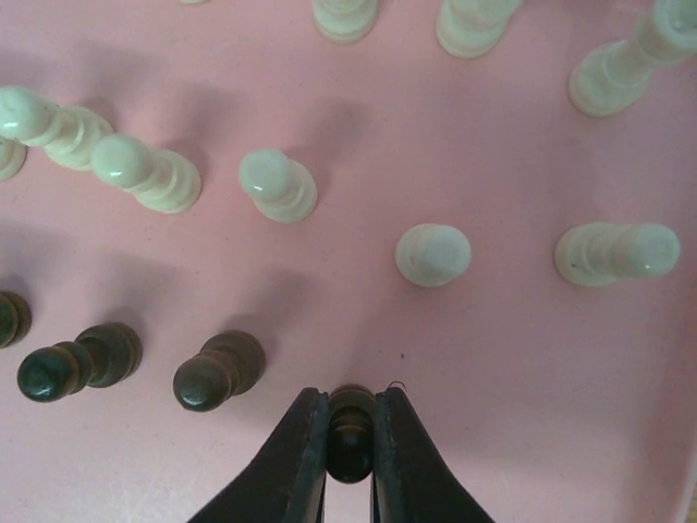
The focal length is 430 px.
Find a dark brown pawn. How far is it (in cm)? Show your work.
Location: (15, 313)
Opposite edges: (15, 294), (15, 342)
Size in the image = 342 - 294 = 48 px
Real size: about 1.3 cm
Depth = focal length * real size / size in the image = 430 * 1.3 / 48 = 11.6 cm
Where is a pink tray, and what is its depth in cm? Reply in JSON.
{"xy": [552, 391], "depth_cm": 10.7}
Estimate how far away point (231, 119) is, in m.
0.112
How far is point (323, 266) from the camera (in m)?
0.110
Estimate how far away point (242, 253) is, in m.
0.111
